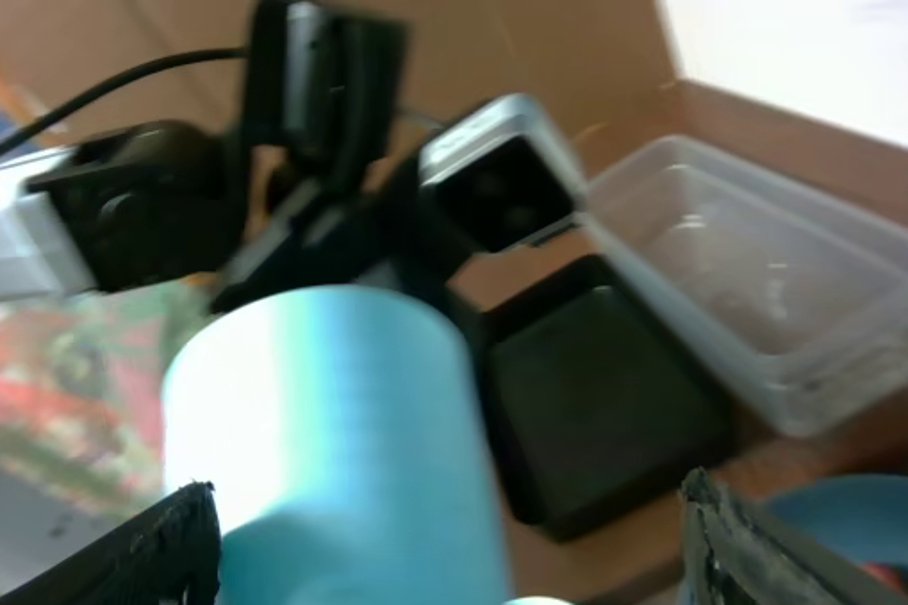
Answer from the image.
I need to know whether the black tray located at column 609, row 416 is less than 70 cm from the hand's fingertips. (yes/no)
Answer:
Yes
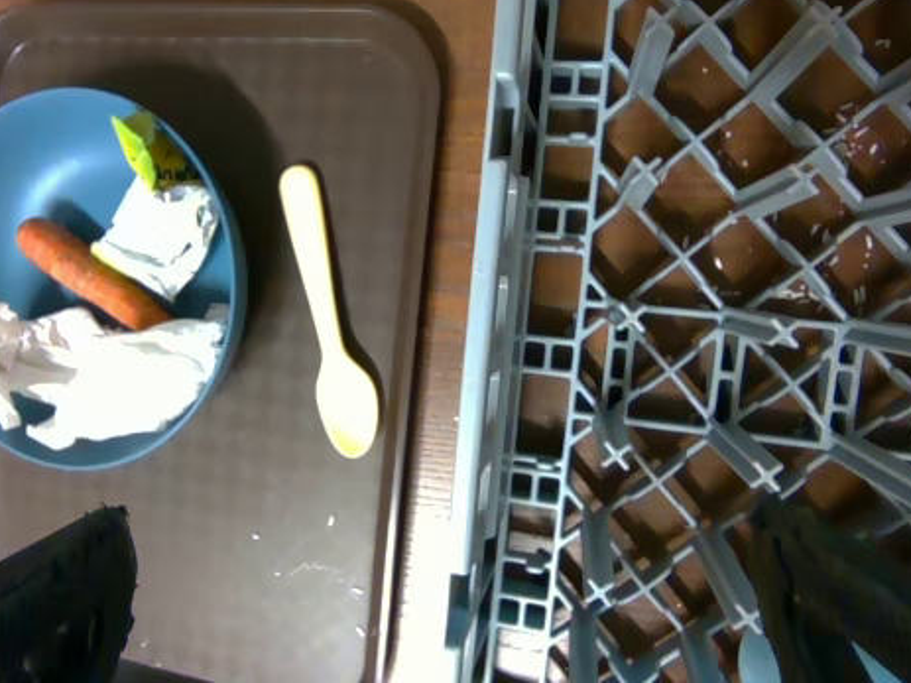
I need to know whether the orange sausage is less than 58 cm from the hand's fingertips. (yes/no)
Answer:
Yes
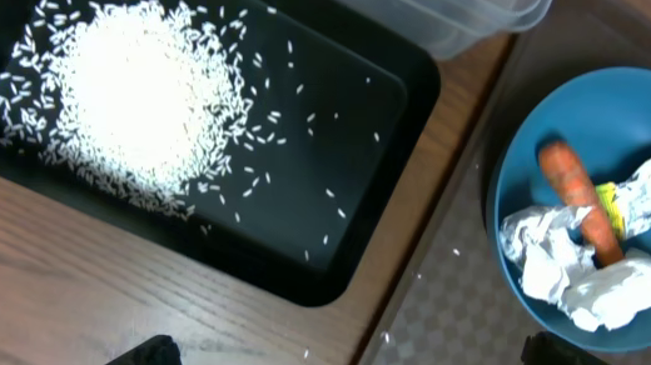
I need to know whether the black tray located at column 348, row 53 is less than 30 cm from the hand's fingertips. (yes/no)
Answer:
Yes
